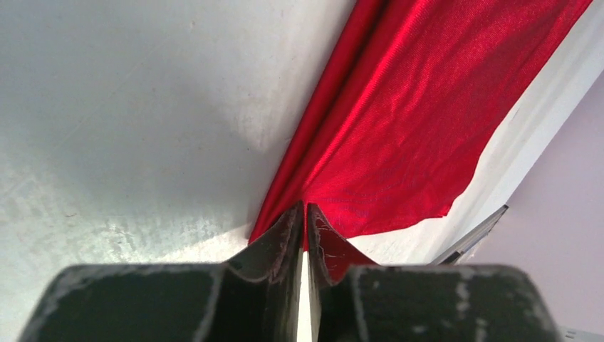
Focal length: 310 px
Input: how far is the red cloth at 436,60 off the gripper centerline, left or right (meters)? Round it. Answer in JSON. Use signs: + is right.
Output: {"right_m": 0.07}
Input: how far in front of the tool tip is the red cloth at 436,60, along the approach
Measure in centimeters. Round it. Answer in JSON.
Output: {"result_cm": 6}
